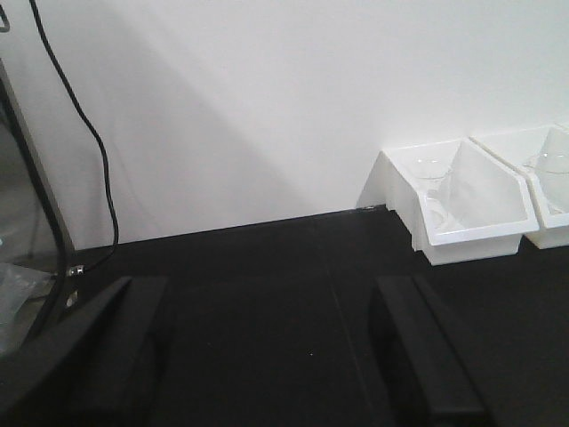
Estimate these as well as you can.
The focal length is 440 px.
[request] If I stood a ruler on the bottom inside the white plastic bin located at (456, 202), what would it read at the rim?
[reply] 11 centimetres
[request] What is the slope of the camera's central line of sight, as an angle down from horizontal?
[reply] 29°
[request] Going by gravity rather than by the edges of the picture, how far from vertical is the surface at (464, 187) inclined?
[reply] 14°
